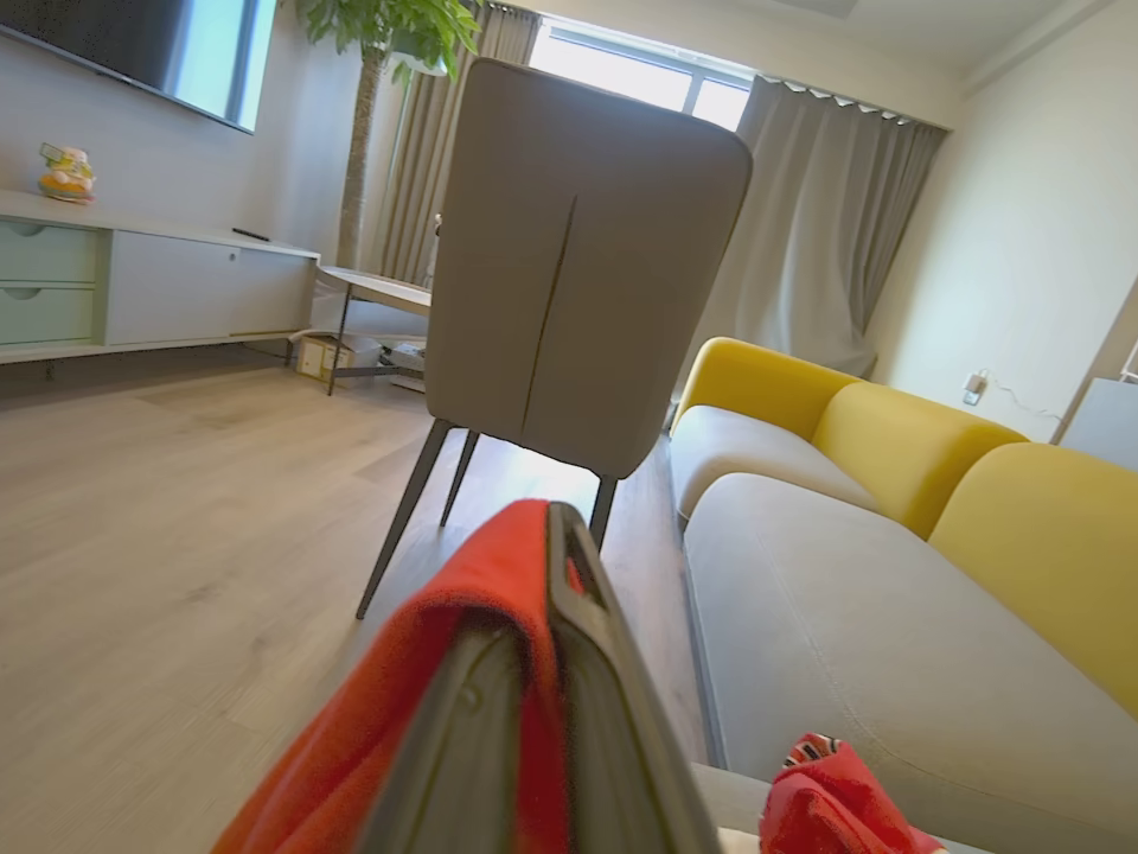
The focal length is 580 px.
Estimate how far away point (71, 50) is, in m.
1.563
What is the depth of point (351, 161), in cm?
261.5
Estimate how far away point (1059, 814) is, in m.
0.534
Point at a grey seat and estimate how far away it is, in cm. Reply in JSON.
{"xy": [594, 193], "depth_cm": 74.5}
